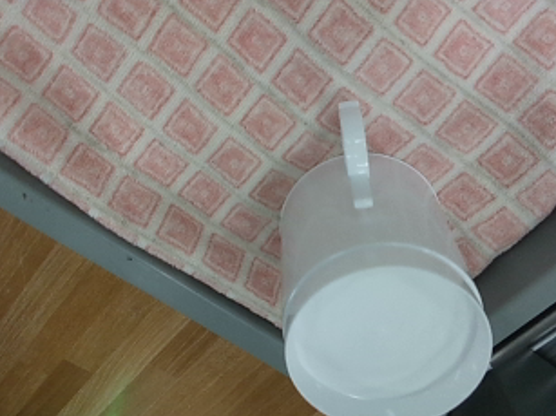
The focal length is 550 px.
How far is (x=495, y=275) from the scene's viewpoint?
0.25m

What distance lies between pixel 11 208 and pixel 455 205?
0.18 meters

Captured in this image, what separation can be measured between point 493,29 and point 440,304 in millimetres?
107

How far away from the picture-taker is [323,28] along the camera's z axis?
0.20 m

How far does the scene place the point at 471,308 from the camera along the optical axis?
175mm

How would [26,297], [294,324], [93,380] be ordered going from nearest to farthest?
1. [294,324]
2. [26,297]
3. [93,380]

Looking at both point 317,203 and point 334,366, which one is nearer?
point 334,366

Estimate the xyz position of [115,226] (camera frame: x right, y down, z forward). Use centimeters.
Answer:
(-6.7, 0.8, 22.9)

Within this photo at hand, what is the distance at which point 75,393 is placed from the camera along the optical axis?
45.8 centimetres

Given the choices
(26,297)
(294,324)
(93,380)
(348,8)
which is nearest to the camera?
(294,324)

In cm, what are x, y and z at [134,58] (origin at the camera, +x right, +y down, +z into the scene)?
(-5.5, -5.8, 21.7)

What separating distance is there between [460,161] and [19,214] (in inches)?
7.13

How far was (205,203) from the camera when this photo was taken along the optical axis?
0.24 m

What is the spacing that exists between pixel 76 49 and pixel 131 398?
327mm

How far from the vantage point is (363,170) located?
0.19 meters

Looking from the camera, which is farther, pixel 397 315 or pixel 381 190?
pixel 381 190

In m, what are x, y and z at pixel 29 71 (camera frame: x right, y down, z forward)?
(-0.096, -0.053, 0.218)

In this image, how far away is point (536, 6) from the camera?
20.3 cm

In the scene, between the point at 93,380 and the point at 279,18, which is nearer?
the point at 279,18

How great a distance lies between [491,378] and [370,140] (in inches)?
4.98

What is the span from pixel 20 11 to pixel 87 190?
0.07 metres

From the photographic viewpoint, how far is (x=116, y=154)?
0.766 ft

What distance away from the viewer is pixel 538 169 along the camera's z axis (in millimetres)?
224
